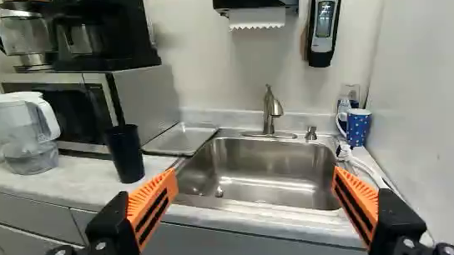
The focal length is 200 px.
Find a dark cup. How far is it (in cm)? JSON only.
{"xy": [125, 154], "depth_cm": 58.3}
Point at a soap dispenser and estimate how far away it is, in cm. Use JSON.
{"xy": [323, 24], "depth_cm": 75.6}
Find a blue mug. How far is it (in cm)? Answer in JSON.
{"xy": [356, 127], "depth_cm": 79.0}
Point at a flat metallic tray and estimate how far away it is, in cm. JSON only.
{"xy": [180, 138], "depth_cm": 92.1}
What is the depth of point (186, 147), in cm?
83.1
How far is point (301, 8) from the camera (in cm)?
82.5
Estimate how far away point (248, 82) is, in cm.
97.9
